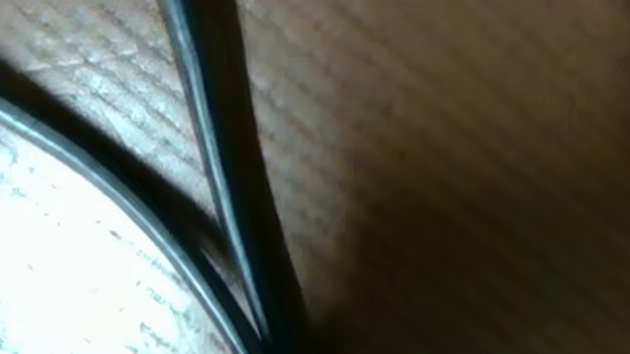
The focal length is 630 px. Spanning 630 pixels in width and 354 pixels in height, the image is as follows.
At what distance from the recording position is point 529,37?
0.081m

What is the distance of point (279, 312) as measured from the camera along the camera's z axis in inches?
3.53

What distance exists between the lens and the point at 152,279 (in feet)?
0.301

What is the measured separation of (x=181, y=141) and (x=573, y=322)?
0.061m

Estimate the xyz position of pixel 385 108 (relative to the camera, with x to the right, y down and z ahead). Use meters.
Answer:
(0.009, -0.009, 0.084)

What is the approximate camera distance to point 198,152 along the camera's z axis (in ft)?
0.285

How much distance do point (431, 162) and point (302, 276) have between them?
24 mm

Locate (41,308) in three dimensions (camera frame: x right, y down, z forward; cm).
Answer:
(-4.3, 2.1, 9.4)

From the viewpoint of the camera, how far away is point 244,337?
0.091 meters

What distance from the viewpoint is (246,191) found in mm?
87

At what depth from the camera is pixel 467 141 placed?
0.085m

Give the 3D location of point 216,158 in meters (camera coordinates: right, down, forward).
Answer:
(-0.014, -0.002, 0.085)

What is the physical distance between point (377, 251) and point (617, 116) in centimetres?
3.6

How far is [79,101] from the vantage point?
86mm

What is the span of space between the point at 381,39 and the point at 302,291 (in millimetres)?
37

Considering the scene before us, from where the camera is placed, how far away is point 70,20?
0.084m

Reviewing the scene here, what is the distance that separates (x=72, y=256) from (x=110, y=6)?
3.7 cm

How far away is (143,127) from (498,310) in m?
0.057
